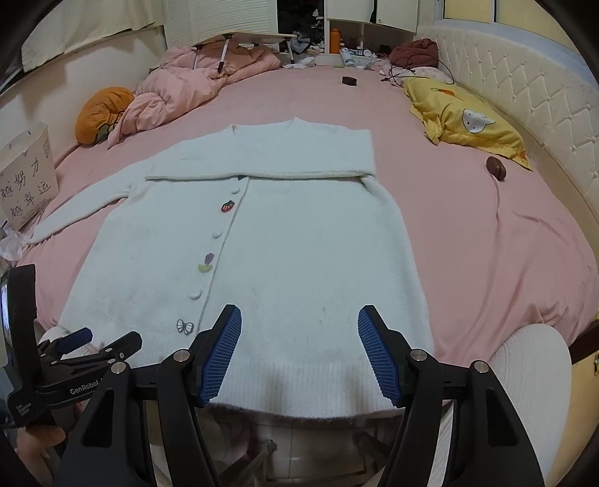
As seen in the photo, which lies farther from the camera: the yellow pillow at pixel (464,116) or pixel (187,202)?
Answer:
The yellow pillow at pixel (464,116)
As seen in the photo, which lies farther from the camera: the pink duvet at pixel (187,86) or pixel (256,206)?
Answer:
The pink duvet at pixel (187,86)
As seen in the photo, which lies farther from the camera: pixel (258,76) or pixel (267,314)?
Answer:
Pixel (258,76)
As seen in the photo, which lies farther from the camera: pixel (180,413) or pixel (471,218)?
Answer:
Pixel (471,218)
Depth to pixel (282,132), please. Roughly is fine. Say it as you would aloud.
Answer:
Forty-eight centimetres
need distance the yellow pillow at pixel (464,116) to the pink duvet at pixel (187,86)
Roughly is fine. Say it as you would aloud.
Answer:
Ninety-three centimetres
